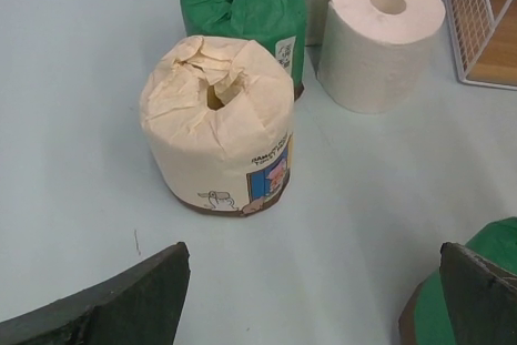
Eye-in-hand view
> Could the gripper sweep through the whole left half of the photo and hit the bare white roll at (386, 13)?
No.
> To protect a centred gripper from the bare white roll, on which side should a bumper pad go, right or left?
Right.
